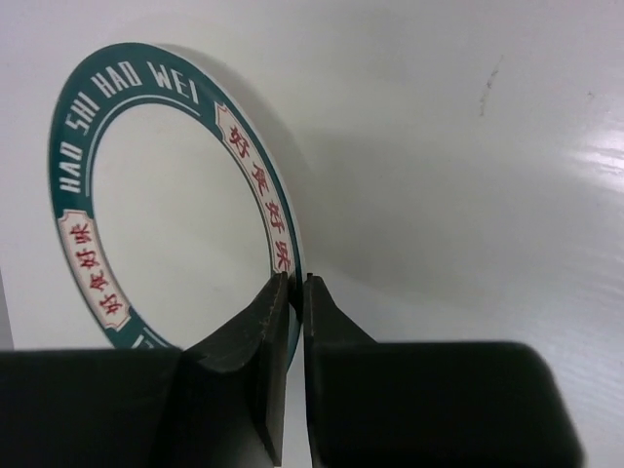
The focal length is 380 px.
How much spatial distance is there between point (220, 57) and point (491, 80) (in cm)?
10.7

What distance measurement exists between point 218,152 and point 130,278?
0.10 m

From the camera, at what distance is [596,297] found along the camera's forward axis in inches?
4.60

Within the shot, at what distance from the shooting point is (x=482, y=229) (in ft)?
0.42

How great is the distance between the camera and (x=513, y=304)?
129 mm

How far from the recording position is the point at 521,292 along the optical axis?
12.7 cm

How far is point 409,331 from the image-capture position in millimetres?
151

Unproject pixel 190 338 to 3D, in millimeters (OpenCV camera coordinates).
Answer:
(-64, 54, 196)

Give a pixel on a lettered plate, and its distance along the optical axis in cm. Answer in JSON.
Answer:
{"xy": [166, 214], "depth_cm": 18.2}

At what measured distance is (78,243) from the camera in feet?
0.74

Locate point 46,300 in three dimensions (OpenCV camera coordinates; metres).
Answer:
(-0.212, 0.052, 0.297)

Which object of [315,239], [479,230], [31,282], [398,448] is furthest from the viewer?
[31,282]

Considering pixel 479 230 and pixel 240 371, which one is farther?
pixel 479 230

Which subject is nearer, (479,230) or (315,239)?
(479,230)

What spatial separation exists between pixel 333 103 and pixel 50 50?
0.591ft

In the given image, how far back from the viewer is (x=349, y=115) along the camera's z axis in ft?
0.46

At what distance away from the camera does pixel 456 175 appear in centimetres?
12.7

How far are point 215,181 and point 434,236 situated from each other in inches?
3.62
